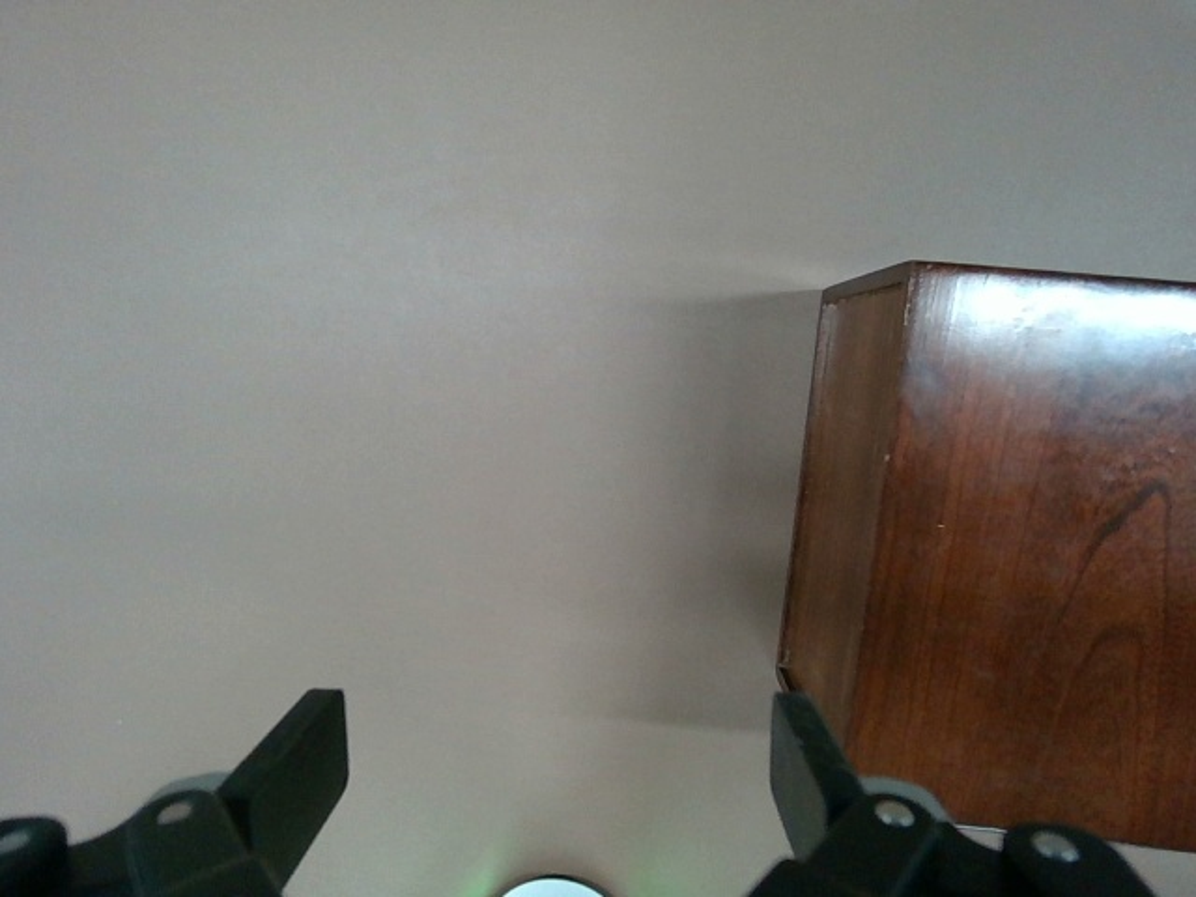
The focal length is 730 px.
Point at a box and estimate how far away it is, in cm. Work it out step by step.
Location: (1010, 563)
Opposite edges: (980, 822), (1026, 271)
Size in pixels = √((1026 − 980)² + (822 − 271)²) = 553 px
Actual size ≈ 33.8 cm
Distance from the camera = focal length × actual size ÷ size in pixels = 730 × 33.8 ÷ 553 = 44.6 cm
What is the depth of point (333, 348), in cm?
64.8
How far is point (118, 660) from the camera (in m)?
0.702
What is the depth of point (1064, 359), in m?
0.410
